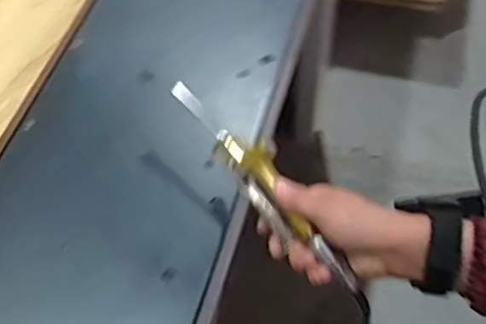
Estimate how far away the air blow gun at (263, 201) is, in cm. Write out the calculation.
Opposite edges: (173, 85), (356, 291)
Actual size: about 24.2 cm
Size in the image = sqrt((356 - 173)^2 + (291 - 85)^2) = 276 px
Focal length: about 600 px
Distance = focal length * actual size / size in the image = 600 * 24.2 / 276 = 52.6 cm
